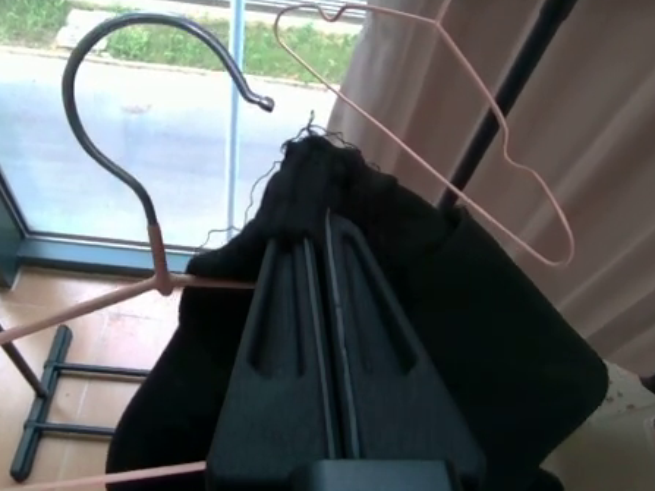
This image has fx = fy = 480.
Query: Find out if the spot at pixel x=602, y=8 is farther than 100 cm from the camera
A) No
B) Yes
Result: A)
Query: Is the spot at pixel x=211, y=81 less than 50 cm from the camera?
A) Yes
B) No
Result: B)
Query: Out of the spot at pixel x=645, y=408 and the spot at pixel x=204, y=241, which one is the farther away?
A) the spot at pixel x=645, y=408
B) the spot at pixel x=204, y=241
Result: B)
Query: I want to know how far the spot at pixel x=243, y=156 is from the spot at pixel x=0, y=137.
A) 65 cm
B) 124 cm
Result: A)
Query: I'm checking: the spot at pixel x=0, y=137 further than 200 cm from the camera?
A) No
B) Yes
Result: A)
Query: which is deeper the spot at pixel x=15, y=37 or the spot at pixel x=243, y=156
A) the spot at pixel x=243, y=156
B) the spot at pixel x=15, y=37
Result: A)
